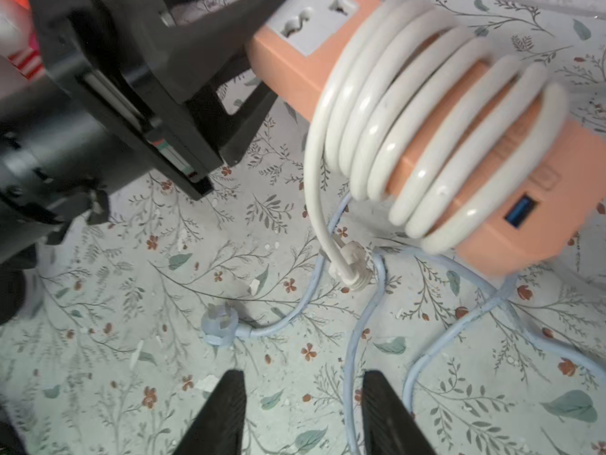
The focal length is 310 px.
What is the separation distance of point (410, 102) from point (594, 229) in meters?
0.272

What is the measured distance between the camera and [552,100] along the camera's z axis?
97 mm

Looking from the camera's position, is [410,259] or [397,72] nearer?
[397,72]

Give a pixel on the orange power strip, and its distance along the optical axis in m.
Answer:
(570, 168), 0.101 m

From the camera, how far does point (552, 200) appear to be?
0.327 feet

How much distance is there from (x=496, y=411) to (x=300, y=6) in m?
0.297

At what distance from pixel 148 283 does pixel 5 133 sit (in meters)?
0.279

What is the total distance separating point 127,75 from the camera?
0.110 m

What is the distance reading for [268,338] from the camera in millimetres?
316

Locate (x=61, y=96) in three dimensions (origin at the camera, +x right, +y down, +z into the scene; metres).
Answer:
(-0.100, -0.051, 0.125)

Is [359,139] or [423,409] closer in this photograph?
[359,139]

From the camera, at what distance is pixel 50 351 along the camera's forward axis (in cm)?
38.6

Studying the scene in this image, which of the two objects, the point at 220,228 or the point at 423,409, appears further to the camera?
the point at 220,228

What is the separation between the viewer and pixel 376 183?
0.377ft

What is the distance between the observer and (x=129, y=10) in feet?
0.384

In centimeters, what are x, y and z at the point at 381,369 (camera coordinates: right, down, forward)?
(7.0, 11.7, 27.9)

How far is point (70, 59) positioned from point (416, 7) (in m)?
0.120

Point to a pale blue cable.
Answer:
(350, 358)

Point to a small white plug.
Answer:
(353, 264)

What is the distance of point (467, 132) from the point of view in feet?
0.324

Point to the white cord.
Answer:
(414, 101)
